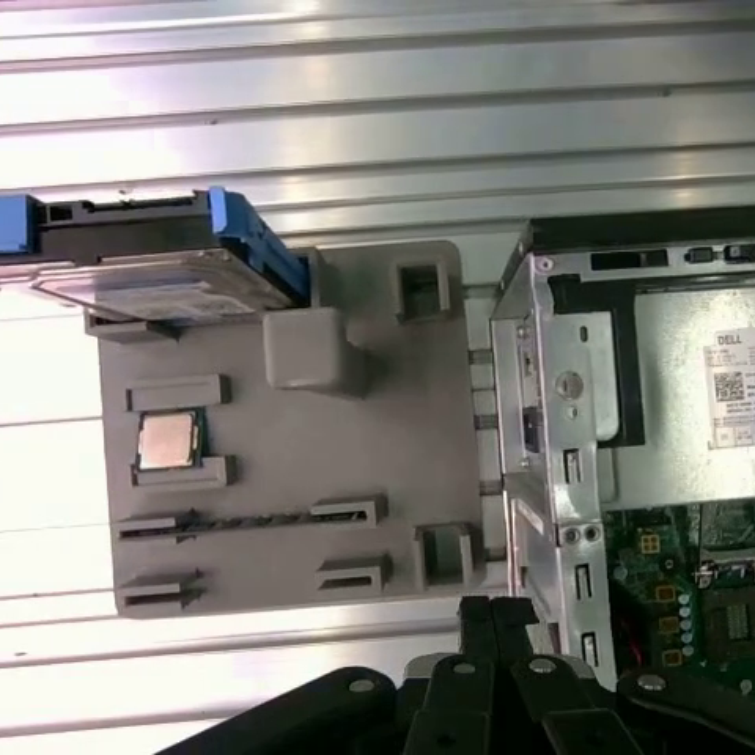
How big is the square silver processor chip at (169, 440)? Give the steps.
Actual size ≈ 3.4 cm
Edge pixels: (139, 440), (198, 440)
Apparent size = 198 - 139 = 59 px
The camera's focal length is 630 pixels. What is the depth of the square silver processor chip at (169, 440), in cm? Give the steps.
Distance from the camera = focal length × actual size / apparent size = 630 × 3.4 / 59 = 36.3 cm
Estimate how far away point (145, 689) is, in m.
0.367
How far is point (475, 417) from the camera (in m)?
0.377
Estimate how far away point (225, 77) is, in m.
0.381
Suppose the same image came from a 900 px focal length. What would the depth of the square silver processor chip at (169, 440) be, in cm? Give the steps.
Distance from the camera = focal length × actual size / apparent size = 900 × 3.4 / 59 = 51.9 cm
